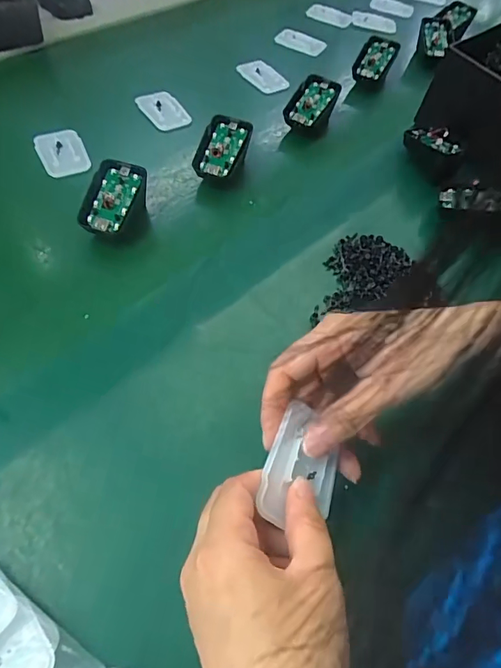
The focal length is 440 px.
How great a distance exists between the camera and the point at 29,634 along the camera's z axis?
0.220 meters

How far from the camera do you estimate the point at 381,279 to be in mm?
378

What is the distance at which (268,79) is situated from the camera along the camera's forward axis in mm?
565

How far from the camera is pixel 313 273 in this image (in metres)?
0.393

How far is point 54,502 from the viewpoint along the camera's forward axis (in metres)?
0.269

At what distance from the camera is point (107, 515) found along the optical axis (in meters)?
0.275

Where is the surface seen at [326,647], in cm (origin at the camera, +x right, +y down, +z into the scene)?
(2.8, 11.3, 15.7)

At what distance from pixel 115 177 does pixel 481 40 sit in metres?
0.429

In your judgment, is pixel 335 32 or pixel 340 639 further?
pixel 335 32

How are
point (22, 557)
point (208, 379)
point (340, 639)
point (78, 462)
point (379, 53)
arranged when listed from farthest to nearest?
point (379, 53) → point (208, 379) → point (78, 462) → point (22, 557) → point (340, 639)

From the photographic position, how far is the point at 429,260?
0.439 meters

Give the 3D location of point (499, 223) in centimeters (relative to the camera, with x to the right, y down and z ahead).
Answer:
(23.5, -10.4, 41.2)

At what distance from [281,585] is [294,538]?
26 mm

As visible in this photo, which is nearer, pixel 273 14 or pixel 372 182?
pixel 372 182

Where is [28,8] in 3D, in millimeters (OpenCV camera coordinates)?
(-251, -368, 493)

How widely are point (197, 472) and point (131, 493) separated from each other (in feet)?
0.147

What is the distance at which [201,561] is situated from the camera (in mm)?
177

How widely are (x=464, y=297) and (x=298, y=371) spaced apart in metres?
0.288

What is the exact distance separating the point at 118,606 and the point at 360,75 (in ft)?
2.033

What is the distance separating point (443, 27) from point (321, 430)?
681mm

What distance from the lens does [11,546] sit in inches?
9.86

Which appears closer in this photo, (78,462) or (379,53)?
(78,462)

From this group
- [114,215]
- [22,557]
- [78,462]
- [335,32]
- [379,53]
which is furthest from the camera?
[335,32]
